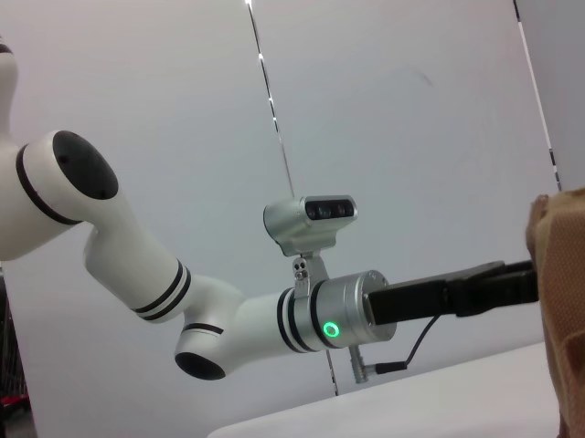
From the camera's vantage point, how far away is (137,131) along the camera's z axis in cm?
80.1

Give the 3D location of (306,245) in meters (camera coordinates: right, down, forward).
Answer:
(0.007, 0.024, 0.508)

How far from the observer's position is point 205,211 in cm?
80.3

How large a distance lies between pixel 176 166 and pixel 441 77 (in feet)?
1.363

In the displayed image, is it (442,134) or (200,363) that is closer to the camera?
(200,363)

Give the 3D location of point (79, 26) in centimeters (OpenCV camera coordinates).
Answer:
(-31.4, -27.7, 80.1)

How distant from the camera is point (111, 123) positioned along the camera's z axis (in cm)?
79.9

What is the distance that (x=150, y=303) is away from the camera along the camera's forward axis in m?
0.499

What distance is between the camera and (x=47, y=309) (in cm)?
78.6

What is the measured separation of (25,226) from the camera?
0.431 m

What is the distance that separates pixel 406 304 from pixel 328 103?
0.452 m

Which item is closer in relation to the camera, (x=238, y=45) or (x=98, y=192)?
(x=98, y=192)

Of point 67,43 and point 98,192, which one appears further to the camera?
point 67,43

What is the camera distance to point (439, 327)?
825 millimetres

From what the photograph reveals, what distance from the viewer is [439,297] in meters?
0.432

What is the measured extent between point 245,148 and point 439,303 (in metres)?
0.457

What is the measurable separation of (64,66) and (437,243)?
59.8 centimetres

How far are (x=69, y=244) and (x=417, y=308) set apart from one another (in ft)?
1.805

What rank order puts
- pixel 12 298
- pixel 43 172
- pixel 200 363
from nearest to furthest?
pixel 43 172 → pixel 200 363 → pixel 12 298

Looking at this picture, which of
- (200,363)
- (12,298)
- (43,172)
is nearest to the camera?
(43,172)

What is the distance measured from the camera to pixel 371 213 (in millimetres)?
822

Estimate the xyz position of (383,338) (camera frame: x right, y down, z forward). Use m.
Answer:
(0.071, 0.099, 0.467)

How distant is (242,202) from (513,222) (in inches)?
16.00
